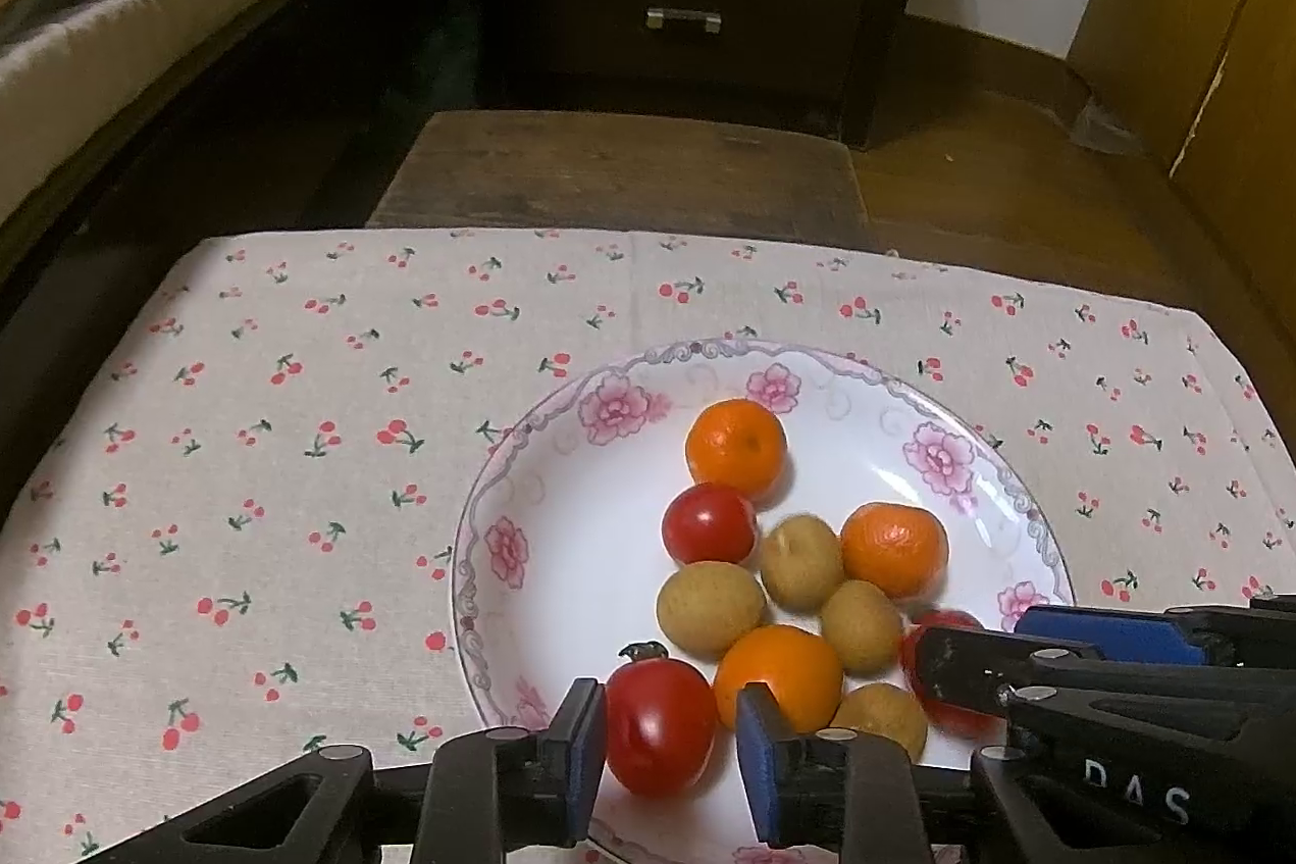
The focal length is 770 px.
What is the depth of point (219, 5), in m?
0.307
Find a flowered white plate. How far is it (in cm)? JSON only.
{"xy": [476, 541], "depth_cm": 20.8}
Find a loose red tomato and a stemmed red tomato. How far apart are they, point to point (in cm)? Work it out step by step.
Loose red tomato: at (711, 522), depth ≈ 22.4 cm
Stemmed red tomato: at (660, 734), depth ≈ 18.1 cm
Difference in the image plane ≈ 5.3 cm
Depth difference = 22.4 - 18.1 = 4.3 cm
Total distance = √(difference in the image plane² + depth difference²) = √(5.3² + 4.3²) = 6.8 cm
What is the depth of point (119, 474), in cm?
23.7
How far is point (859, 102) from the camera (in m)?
0.907
